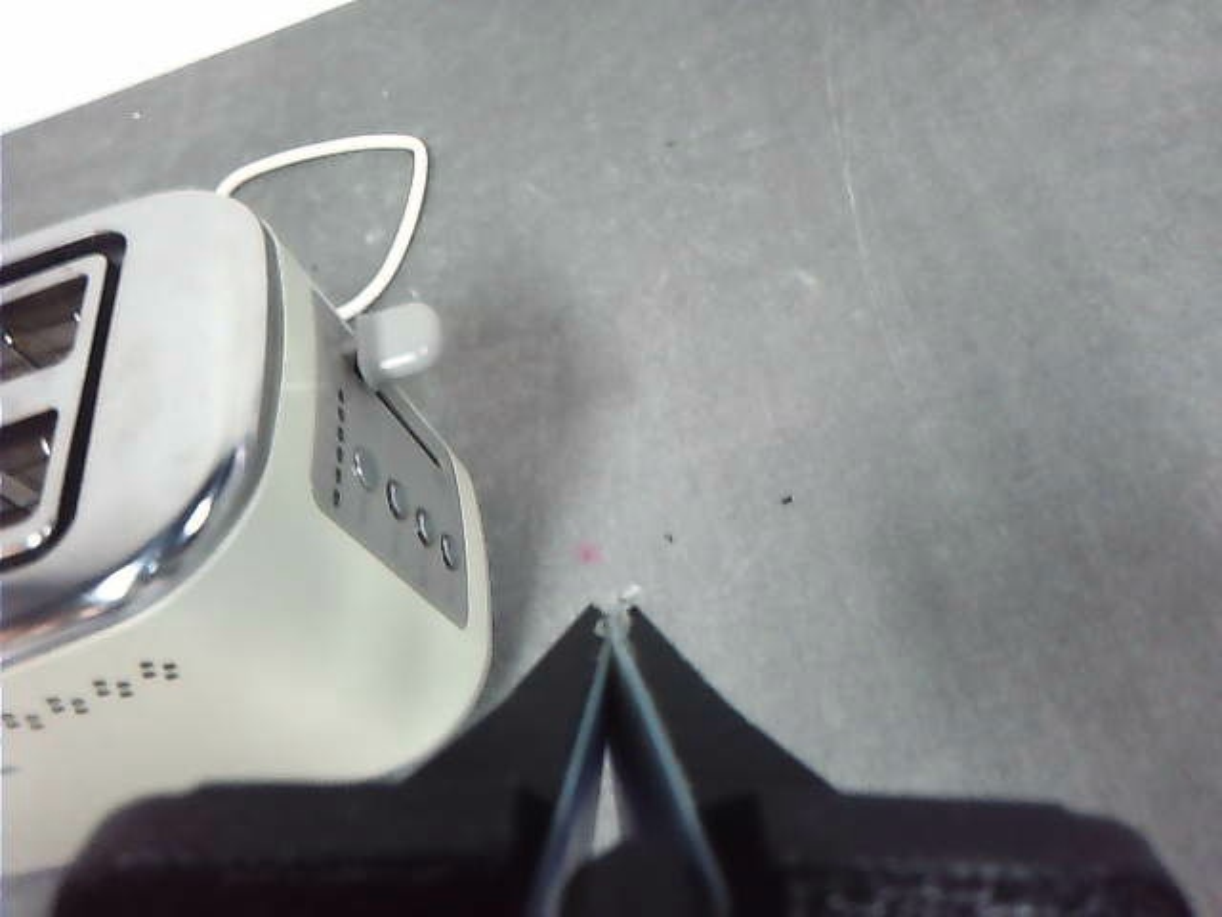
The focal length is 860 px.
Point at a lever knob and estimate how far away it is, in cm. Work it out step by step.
Pixel: (398, 341)
Edge pixels: (358, 354), (442, 329)
Size in the image = √((442 − 358)² + (354 − 329)²) = 88 px
True size ≈ 2.8 cm
Depth = focal length × true size ÷ size in the image = 860 × 2.8 ÷ 88 = 27.4 cm
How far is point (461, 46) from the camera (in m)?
0.606
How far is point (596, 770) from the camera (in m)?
0.112
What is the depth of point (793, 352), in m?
0.404
